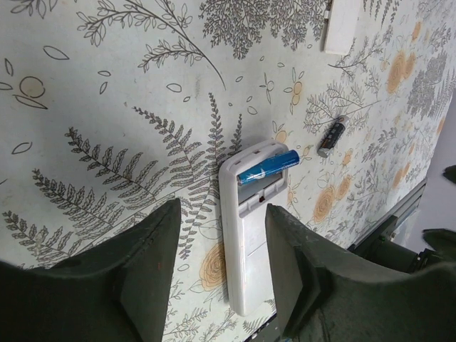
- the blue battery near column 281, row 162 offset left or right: 3.5cm right
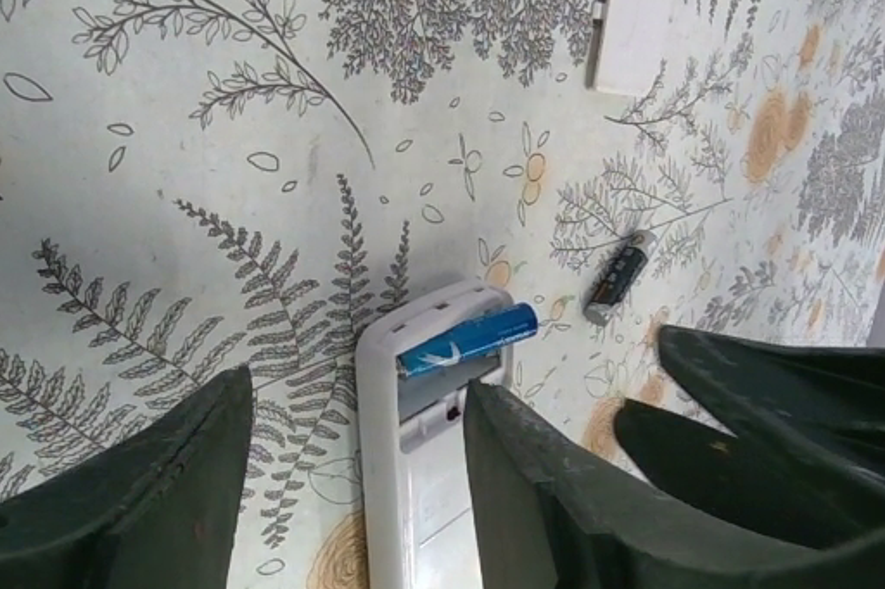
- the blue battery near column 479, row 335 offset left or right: 3.1cm right
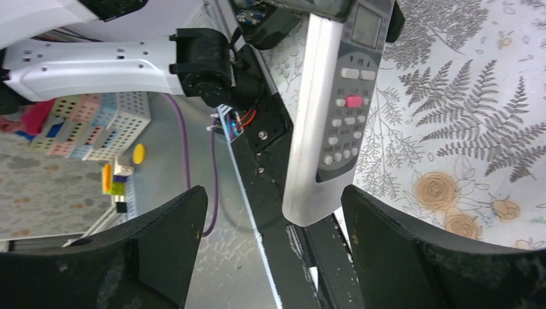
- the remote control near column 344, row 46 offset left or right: 3.0cm right
